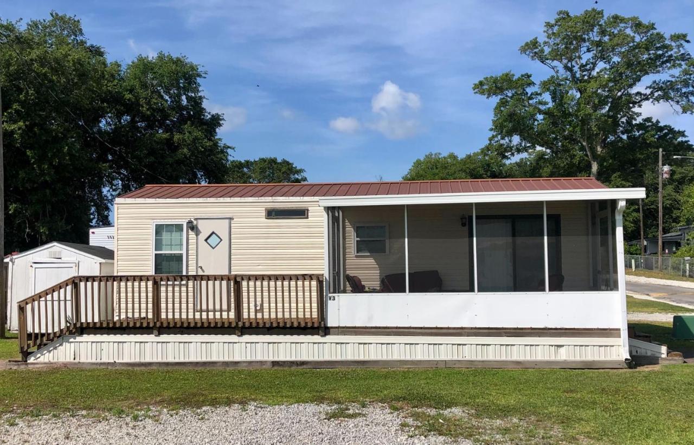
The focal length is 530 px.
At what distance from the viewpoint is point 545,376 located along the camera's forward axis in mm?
6977

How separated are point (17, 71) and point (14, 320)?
9.16 metres

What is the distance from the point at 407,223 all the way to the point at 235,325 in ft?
9.95

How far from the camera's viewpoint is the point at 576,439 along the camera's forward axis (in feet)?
15.0

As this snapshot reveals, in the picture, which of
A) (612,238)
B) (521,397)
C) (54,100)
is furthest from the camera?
(54,100)

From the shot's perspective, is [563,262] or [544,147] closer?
[563,262]

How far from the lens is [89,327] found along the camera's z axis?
8.28m

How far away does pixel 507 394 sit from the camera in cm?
604

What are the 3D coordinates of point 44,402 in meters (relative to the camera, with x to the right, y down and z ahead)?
(-3.45, 2.05, 6.10)

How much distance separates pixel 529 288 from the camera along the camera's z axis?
25.3ft

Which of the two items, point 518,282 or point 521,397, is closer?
point 521,397

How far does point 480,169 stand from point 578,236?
41.6m

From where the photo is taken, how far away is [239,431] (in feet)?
16.2

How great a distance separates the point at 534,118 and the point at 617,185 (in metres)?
7.63

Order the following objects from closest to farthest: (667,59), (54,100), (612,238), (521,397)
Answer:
(521,397), (612,238), (54,100), (667,59)

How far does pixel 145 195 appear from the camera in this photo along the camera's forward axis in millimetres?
9250

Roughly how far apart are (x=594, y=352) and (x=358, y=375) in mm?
3349

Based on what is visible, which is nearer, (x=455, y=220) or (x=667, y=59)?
(x=455, y=220)

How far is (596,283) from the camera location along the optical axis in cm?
771

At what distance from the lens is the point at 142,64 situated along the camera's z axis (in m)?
23.7

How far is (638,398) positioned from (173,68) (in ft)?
75.1

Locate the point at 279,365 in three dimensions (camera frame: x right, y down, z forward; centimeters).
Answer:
(-101, 214, 801)

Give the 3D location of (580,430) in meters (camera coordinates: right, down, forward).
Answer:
(2.09, 1.86, 4.78)
